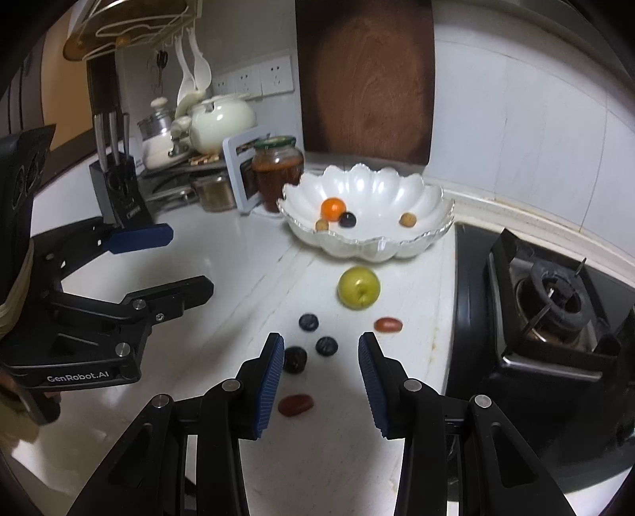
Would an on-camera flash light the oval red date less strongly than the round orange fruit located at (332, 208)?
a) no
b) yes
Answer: a
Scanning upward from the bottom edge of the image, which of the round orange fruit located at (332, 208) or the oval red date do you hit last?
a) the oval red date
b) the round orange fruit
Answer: b
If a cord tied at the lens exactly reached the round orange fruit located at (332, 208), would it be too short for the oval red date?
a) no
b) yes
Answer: a
